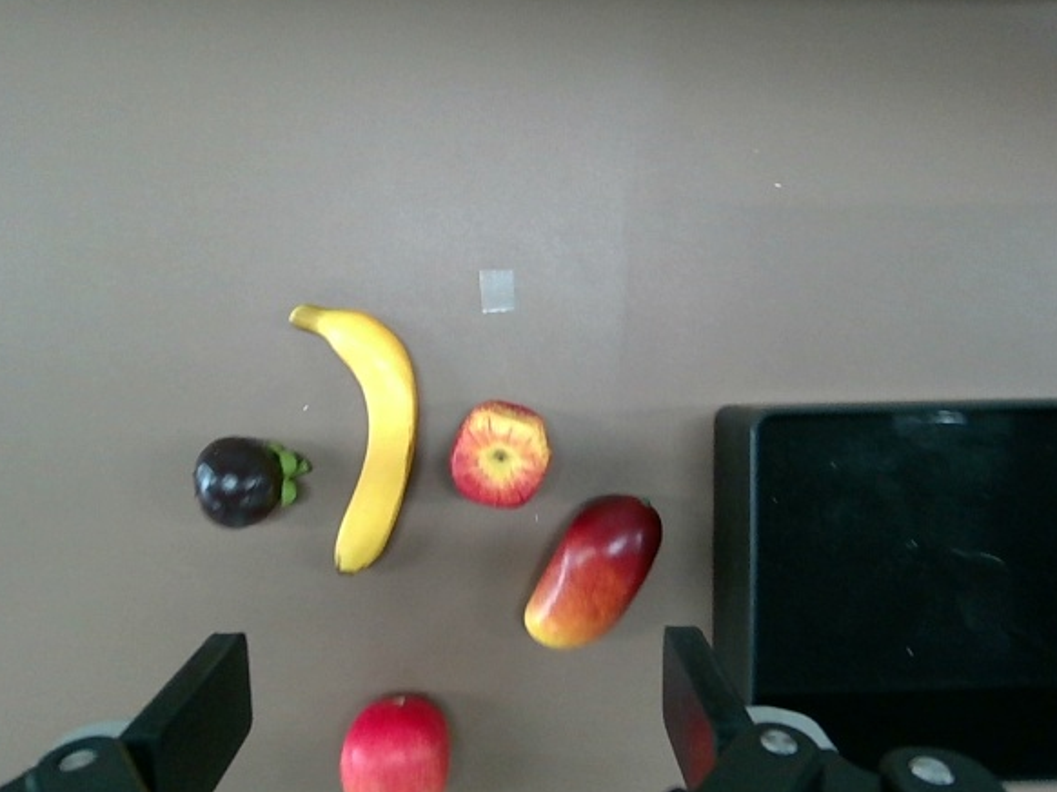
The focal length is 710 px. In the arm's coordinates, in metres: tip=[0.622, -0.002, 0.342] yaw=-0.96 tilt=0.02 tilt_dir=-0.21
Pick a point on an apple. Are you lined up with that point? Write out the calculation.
Apple: pixel (500, 451)
Spot straight below the gripper: (483, 443)
Gap right in the image: about 0.011 m
Gap up in the image: about -0.004 m
Image right, in the arm's axes = (cos(yaw), sin(yaw)) = (cos(-0.96), sin(-0.96)) = (0.574, -0.819)
Image up, in the arm's axes = (-sin(yaw), cos(yaw)) = (0.819, 0.574)
Move = gap right * image right + gap up * image up = 0.011 * (0.574, -0.819) + (-0.004) * (0.819, 0.574) = (0.003, -0.011) m
Goal = tip + move = (0.622, -0.002) + (0.003, -0.011) = (0.625, -0.013) m
Length of the move = sqrt(0.003^2 + (-0.011)^2) = 0.011 m
Lined up (within 0.02 m)? 0.011 < 0.02, so yes
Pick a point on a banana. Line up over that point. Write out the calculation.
Banana: pixel (375, 438)
Spot straight below the gripper: (483, 443)
Gap right in the image: about -0.073 m
Gap up in the image: about 0.001 m
Image right, in the arm's axes = (cos(yaw), sin(yaw)) = (cos(-0.96), sin(-0.96)) = (0.574, -0.819)
Image up, in the arm's axes = (-sin(yaw), cos(yaw)) = (0.819, 0.574)
Move = gap right * image right + gap up * image up = -0.073 * (0.574, -0.819) + 0.001 * (0.819, 0.574) = (-0.041, 0.060) m
Goal = tip + move = (0.622, -0.002) + (-0.041, 0.060) = (0.581, 0.058) m
Length of the move = sqrt((-0.041)^2 + 0.060^2) = 0.073 m
Lined up before the move (within 0.02 m)? 0.073 >= 0.02, so no
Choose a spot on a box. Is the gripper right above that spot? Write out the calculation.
Box: pixel (731, 538)
Spot straight below the gripper: (483, 443)
Gap right in the image: about 0.165 m
Gap up in the image: about -0.069 m
Image right, in the arm's axes = (cos(yaw), sin(yaw)) = (cos(-0.96), sin(-0.96)) = (0.574, -0.819)
Image up, in the arm's axes = (-sin(yaw), cos(yaw)) = (0.819, 0.574)
Move = gap right * image right + gap up * image up = 0.165 * (0.574, -0.819) + (-0.069) * (0.819, 0.574) = (0.038, -0.175) m
Goal = tip + move = (0.622, -0.002) + (0.038, -0.175) = (0.660, -0.177) m
Length of the move = sqrt(0.038^2 + (-0.175)^2) = 0.179 m
Lined up (within 0.02 m)? 0.179 >= 0.02, so no
